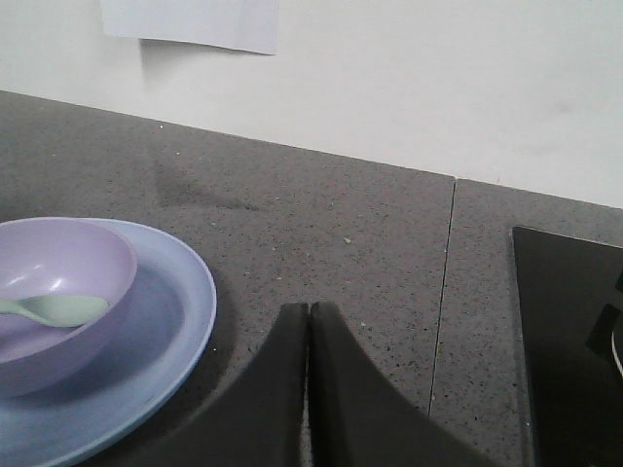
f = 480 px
Along the viewing direction, how far away is pixel (263,402)? I need it in inches. Round it. Reply in plain English. Answer: The distance from the camera to pixel (263,402) is 3in.
Along the viewing direction, how far away is pixel (83,283)? I need it in inches. Round it. Reply in plain English. Answer: The distance from the camera to pixel (83,283) is 14in.
Along the viewing direction, how far away is pixel (54,163)? I need it in inches. Round it. Reply in plain English. Answer: The distance from the camera to pixel (54,163) is 21in.
Along the viewing direction, how far away is pixel (440,208)? I need it in inches. Round it. Reply in plain English. Answer: The distance from the camera to pixel (440,208) is 21in.
